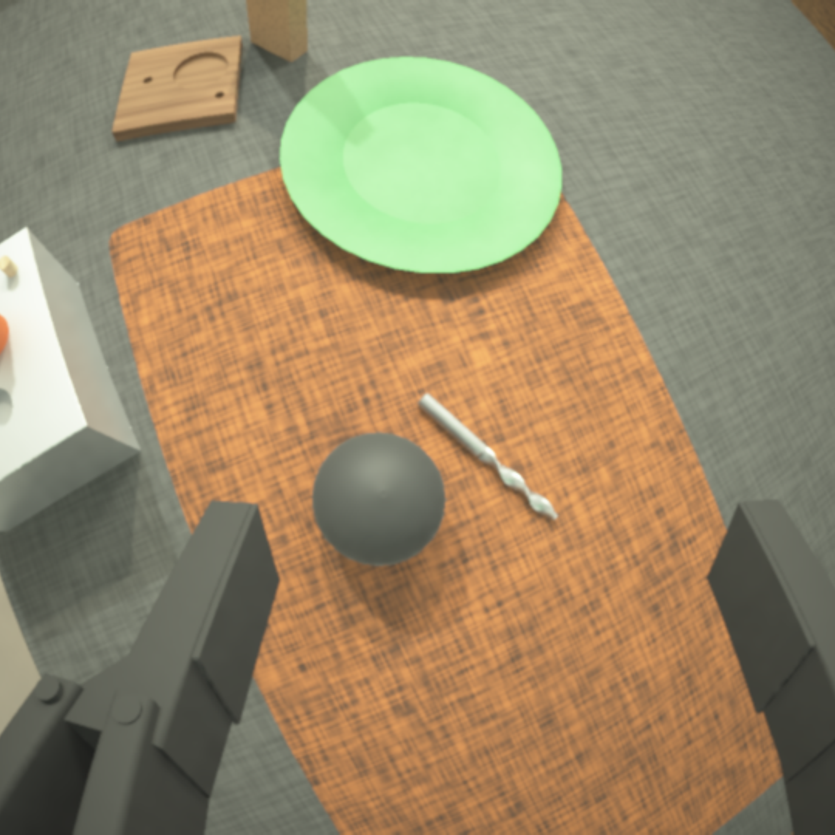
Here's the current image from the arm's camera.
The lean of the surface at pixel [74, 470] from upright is 0 degrees.
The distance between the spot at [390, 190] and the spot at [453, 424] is 162 millimetres.
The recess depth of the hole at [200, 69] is 5 millimetres.
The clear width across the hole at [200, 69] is 44 millimetres.
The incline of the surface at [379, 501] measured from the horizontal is 7 degrees.
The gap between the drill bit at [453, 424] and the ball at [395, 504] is 31 millimetres.
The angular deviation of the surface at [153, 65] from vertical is 90 degrees.
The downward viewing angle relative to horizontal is 76 degrees.
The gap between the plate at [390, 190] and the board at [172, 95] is 43 millimetres.
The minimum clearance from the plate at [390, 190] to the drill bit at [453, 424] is 73 millimetres.
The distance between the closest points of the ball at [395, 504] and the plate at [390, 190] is 105 millimetres.
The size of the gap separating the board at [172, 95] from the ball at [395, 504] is 254 millimetres.
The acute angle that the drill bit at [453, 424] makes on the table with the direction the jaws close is 40 degrees.
